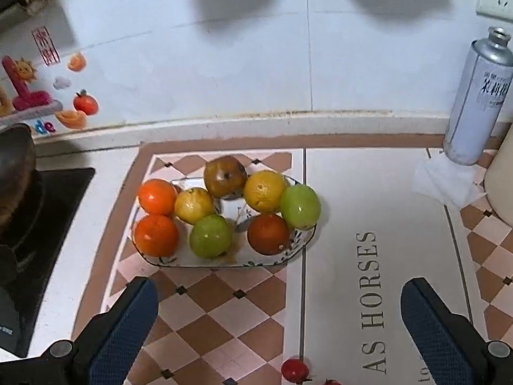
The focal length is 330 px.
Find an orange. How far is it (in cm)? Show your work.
Location: (155, 233)
Edges: (155, 214), (155, 256)
Size in the image = 256 - 214 = 42 px
True size ≈ 5.7 cm
Distance = focal length * true size / size in the image = 330 * 5.7 / 42 = 44.8 cm
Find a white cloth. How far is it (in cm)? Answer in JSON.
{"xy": [445, 181], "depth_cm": 47.5}
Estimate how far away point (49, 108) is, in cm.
55.2
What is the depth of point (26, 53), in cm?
43.8
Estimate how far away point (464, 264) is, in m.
0.395
